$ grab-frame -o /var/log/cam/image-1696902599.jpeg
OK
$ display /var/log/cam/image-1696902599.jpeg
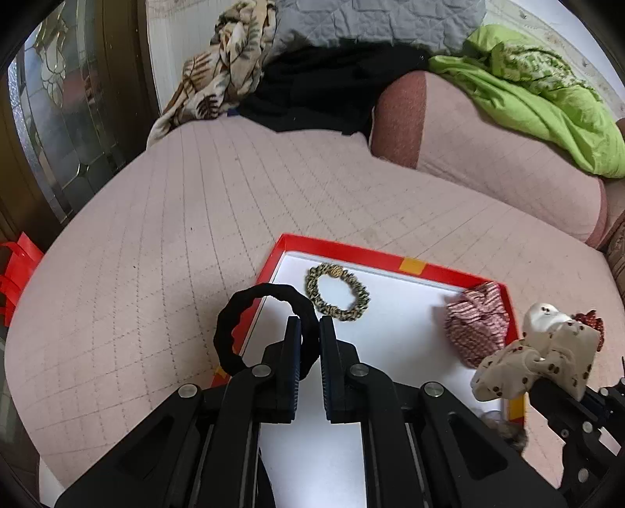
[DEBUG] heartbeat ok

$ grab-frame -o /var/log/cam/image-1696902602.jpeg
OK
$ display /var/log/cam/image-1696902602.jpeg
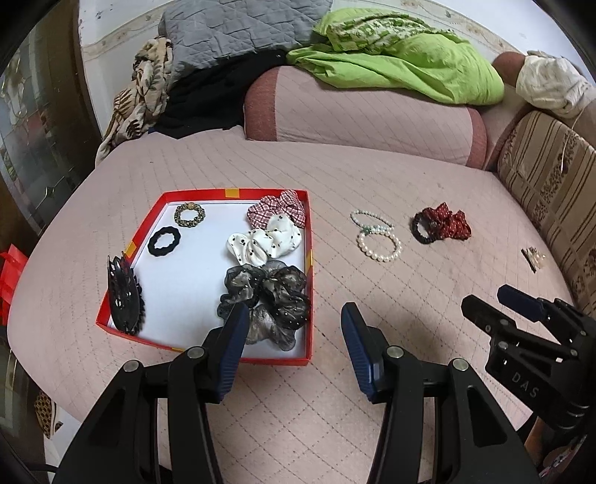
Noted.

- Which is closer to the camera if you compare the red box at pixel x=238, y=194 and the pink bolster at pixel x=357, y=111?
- the red box
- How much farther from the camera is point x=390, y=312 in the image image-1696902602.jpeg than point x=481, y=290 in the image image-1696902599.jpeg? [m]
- 0.059 m
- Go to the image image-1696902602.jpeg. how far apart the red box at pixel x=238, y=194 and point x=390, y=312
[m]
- approximately 0.293 m
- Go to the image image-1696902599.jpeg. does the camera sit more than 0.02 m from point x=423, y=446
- yes
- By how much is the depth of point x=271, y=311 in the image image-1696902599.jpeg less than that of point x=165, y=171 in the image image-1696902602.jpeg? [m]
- 0.256 m
